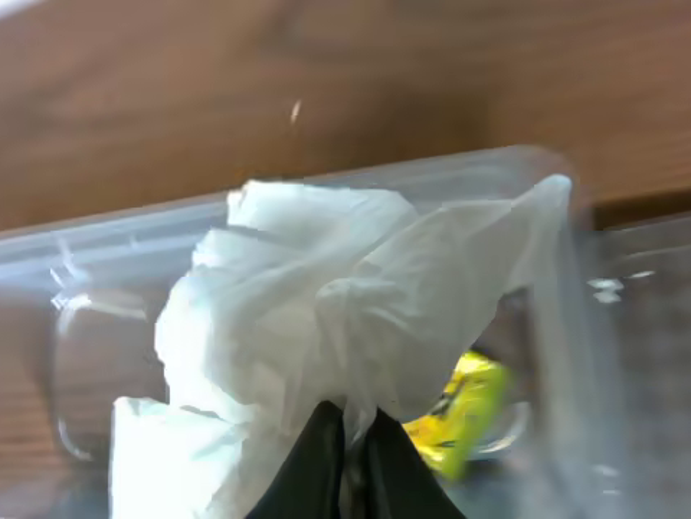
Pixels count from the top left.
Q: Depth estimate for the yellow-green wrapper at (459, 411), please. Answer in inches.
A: 8.7
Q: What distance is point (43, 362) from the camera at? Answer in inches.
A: 12.2
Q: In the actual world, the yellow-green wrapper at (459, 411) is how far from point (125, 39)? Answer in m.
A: 0.330
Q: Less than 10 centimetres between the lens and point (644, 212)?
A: No
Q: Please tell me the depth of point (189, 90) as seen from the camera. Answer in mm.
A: 310
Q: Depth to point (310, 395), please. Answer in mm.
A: 102
